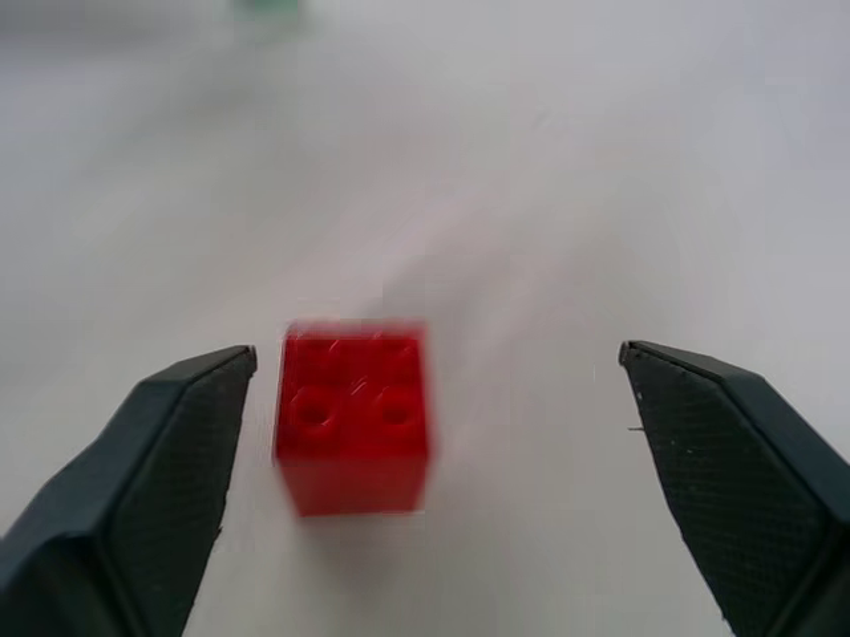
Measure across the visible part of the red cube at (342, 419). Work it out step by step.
Actual size ≈ 3.0 cm
Edge pixels: (276, 420), (427, 419)
Apparent size = √((427 - 276)² + (420 - 419)²) = 151 px
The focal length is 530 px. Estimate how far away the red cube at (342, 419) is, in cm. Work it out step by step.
Distance = focal length · actual size / apparent size = 530 · 3.0 / 151 = 10.5 cm
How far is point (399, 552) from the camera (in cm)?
12.0
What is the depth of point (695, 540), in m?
0.079
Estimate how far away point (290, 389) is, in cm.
10.7
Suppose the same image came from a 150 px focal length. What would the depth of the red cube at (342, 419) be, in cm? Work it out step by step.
Distance = focal length · actual size / apparent size = 150 · 3.0 / 151 = 3.0 cm
